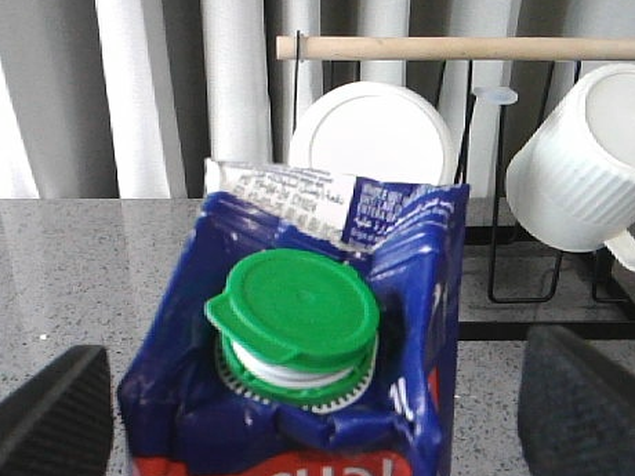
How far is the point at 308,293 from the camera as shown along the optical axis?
0.434ft

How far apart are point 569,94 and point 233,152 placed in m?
0.304

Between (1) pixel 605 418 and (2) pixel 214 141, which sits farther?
(2) pixel 214 141

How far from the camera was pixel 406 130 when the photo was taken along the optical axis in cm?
34.2

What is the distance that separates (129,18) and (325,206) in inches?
16.92

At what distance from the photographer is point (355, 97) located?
1.130 ft

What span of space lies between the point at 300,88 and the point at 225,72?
62mm

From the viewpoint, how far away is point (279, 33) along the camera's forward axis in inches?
21.46

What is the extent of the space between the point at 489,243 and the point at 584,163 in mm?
175

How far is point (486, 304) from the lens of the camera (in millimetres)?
457

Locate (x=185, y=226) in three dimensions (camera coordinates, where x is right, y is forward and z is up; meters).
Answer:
(-0.108, 0.559, 0.009)

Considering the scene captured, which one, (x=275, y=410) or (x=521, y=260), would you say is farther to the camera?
(x=521, y=260)

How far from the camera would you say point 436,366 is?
13.0 centimetres

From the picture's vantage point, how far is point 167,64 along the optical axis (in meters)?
0.557

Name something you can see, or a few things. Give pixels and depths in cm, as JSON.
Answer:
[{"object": "carton", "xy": [305, 432], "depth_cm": 12.3}]

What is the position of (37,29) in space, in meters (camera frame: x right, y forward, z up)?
(-0.223, 0.543, 0.167)

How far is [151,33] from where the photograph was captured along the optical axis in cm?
53.7

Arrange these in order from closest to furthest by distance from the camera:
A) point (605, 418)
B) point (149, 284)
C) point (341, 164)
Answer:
point (605, 418), point (341, 164), point (149, 284)
